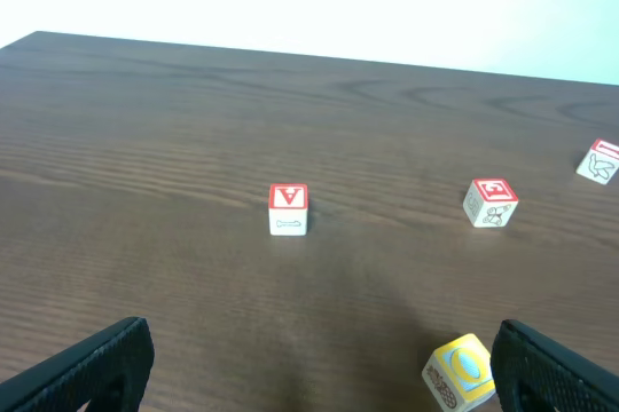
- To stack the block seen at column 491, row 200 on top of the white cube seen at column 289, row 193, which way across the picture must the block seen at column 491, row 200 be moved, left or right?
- Left
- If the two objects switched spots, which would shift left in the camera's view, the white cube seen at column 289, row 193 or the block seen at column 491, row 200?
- The block
